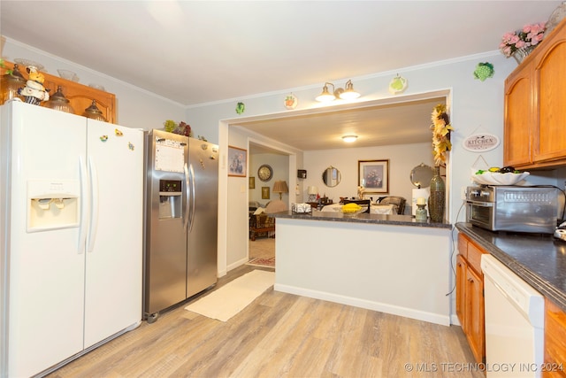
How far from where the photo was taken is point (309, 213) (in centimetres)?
289

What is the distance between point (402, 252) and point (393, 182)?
178 inches

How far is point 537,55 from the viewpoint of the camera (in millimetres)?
1581

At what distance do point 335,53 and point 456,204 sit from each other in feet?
5.77

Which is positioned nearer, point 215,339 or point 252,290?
point 215,339

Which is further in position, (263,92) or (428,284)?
(263,92)

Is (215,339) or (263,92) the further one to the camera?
(263,92)

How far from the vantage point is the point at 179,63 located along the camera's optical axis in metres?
2.32

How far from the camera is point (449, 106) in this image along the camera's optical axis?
7.47 ft

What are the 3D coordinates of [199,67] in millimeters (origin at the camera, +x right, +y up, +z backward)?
(-829, 1202, -2404)

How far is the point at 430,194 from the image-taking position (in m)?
2.33

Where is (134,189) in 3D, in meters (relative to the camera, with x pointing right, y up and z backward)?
(-1.30, 0.00, -2.12)

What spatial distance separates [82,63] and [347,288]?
3.49 meters

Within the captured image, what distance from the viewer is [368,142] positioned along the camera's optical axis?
595cm

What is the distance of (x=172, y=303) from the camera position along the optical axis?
2430mm

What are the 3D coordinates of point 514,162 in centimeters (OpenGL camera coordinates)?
(178, 20, -187)

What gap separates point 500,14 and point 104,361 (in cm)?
366

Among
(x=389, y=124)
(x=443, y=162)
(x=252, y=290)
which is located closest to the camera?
(x=443, y=162)

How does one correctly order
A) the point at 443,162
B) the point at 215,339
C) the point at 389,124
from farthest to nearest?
the point at 389,124 → the point at 443,162 → the point at 215,339

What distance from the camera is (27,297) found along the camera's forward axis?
4.89 ft

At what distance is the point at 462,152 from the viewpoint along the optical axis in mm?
2215

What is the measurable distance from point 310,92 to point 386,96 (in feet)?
2.69

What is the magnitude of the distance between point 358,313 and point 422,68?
247 centimetres
